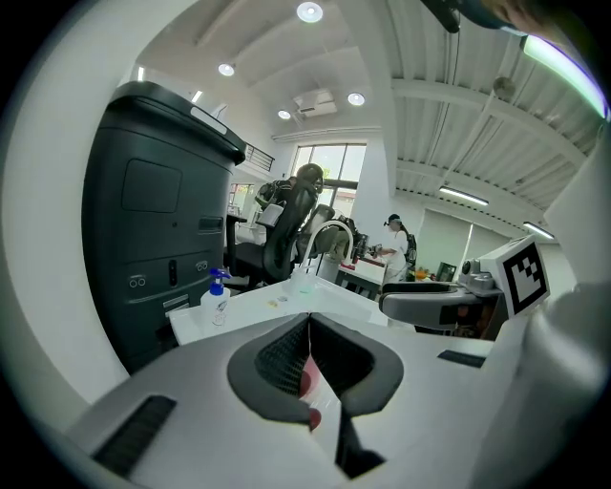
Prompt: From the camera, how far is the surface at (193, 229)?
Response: ~39.1 centimeters

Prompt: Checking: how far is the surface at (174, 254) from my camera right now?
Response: ~34.2 centimeters

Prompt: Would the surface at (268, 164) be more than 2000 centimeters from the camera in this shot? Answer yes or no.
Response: no

